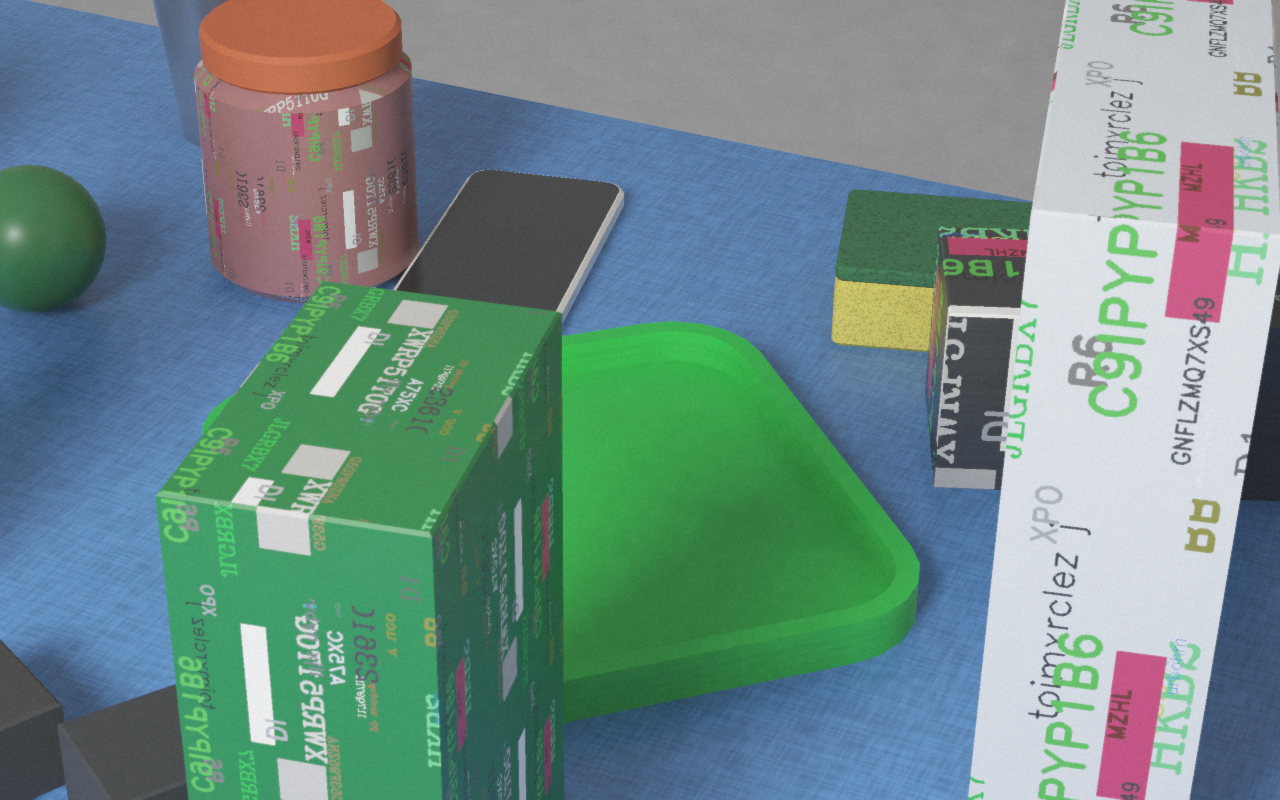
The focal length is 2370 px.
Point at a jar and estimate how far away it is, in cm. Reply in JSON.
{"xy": [307, 144], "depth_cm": 89.0}
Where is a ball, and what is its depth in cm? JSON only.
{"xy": [47, 239], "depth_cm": 88.8}
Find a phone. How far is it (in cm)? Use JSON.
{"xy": [516, 240], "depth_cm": 96.2}
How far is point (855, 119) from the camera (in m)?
2.807
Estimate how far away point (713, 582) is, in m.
0.766
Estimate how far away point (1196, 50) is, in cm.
60.6
